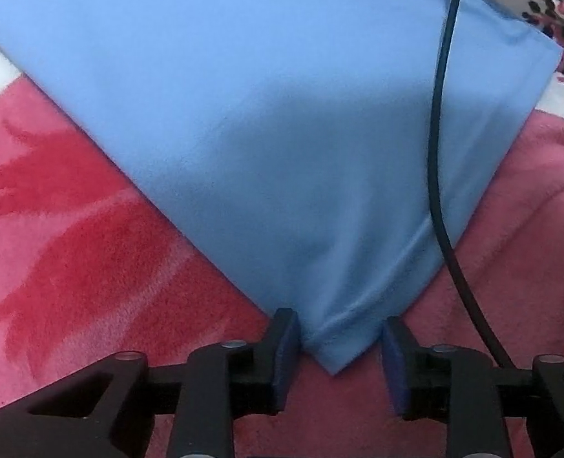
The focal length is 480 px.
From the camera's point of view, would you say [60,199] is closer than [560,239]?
Yes

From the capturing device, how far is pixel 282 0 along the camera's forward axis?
0.222 m

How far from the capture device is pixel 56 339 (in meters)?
0.136

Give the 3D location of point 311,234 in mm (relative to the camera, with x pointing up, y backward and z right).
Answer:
(-2, -168, 10)

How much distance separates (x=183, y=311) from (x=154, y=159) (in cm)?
5.6

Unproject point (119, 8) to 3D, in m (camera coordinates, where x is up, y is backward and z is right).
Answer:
(0.101, -0.201, -0.079)

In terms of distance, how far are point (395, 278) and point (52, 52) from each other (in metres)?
0.169

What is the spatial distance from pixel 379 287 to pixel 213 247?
0.058 meters

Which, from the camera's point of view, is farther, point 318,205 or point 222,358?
point 318,205

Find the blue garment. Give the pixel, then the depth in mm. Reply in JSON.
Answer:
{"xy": [210, 48], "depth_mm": 198}

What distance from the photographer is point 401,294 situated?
16.5cm

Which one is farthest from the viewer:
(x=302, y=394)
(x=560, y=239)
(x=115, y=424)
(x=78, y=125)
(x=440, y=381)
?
(x=560, y=239)

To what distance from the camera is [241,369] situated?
0.335ft

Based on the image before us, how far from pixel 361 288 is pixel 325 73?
0.097 meters

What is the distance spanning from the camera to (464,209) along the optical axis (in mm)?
187

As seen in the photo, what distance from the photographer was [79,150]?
16.8 centimetres

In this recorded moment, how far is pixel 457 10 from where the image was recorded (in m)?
0.246

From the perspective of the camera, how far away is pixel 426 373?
9.9 centimetres
